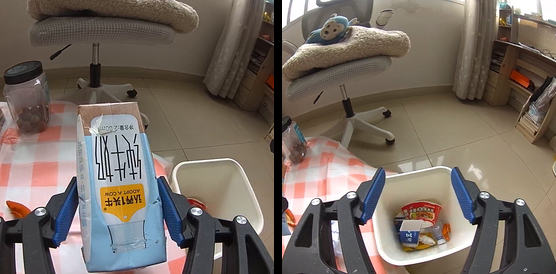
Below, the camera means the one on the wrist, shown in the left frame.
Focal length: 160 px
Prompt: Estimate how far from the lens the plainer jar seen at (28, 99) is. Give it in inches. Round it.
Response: I'd estimate 12 in.

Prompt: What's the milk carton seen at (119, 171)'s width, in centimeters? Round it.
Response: 5 cm wide.

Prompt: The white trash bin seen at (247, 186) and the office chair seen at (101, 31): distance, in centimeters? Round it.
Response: They're about 54 cm apart.

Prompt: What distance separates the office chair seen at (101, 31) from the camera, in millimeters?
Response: About 329 mm.

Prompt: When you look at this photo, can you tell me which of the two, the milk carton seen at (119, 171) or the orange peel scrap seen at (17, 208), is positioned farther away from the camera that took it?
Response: The orange peel scrap is the more distant one.

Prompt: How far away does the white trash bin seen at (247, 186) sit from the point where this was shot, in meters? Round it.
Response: Roughly 0.30 m.

